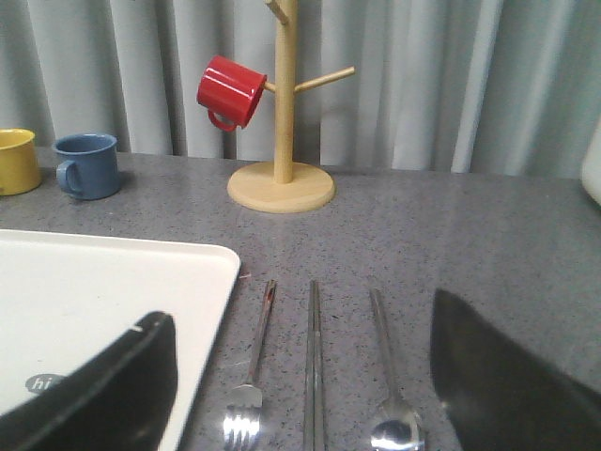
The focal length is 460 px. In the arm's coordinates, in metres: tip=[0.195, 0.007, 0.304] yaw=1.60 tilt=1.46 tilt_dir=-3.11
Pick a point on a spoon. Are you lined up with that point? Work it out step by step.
Spoon: at (397, 431)
Where the gripper would land if lowered vertically: below the picture
Error right in the picture: about 0.060 m
Error up in the picture: about 0.123 m
Picture right, in the arm's axes = (cos(yaw), sin(yaw)) = (cos(1.60), sin(1.60)) = (-0.029, 1.000)
Picture up, in the arm's axes = (-sin(yaw), cos(yaw)) = (-1.000, -0.029)
Move = error right * picture right + error up * picture up = 0.060 * (-0.029, 1.000) + 0.123 * (-1.000, -0.029) = (-0.125, 0.056) m
New position = tip + move = (0.195, 0.007) + (-0.125, 0.056) = (0.070, 0.063) m
Distance to move = sqrt((-0.125)^2 + 0.056^2) = 0.137 m
Lined up (within 0.02 m)? 0.137 >= 0.02, so no
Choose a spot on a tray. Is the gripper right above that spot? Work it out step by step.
Tray: at (73, 290)
Where the gripper would land if lowered vertically: below the picture
Error right in the picture: about -0.214 m
Error up in the picture: about 0.260 m
Picture right, in the arm's axes = (cos(yaw), sin(yaw)) = (cos(1.60), sin(1.60)) = (-0.029, 1.000)
Picture up, in the arm's axes = (-sin(yaw), cos(yaw)) = (-1.000, -0.029)
Move = error right * picture right + error up * picture up = -0.214 * (-0.029, 1.000) + 0.260 * (-1.000, -0.029) = (-0.254, -0.222) m
New position = tip + move = (0.195, 0.007) + (-0.254, -0.222) = (-0.059, -0.215) m
Distance to move = sqrt((-0.254)^2 + (-0.222)^2) = 0.337 m
Lined up (within 0.02 m)? 0.337 >= 0.02, so no
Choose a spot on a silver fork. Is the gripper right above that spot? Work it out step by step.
Silver fork: at (245, 401)
Where the gripper would land if lowered vertically: below the picture
Error right in the picture: about -0.044 m
Error up in the picture: about 0.138 m
Picture right, in the arm's axes = (cos(yaw), sin(yaw)) = (cos(1.60), sin(1.60)) = (-0.029, 1.000)
Picture up, in the arm's axes = (-sin(yaw), cos(yaw)) = (-1.000, -0.029)
Move = error right * picture right + error up * picture up = -0.044 * (-0.029, 1.000) + 0.138 * (-1.000, -0.029) = (-0.137, -0.048) m
New position = tip + move = (0.195, 0.007) + (-0.137, -0.048) = (0.058, -0.041) m
Distance to move = sqrt((-0.137)^2 + (-0.048)^2) = 0.145 m
Lined up (within 0.02 m)? 0.145 >= 0.02, so no
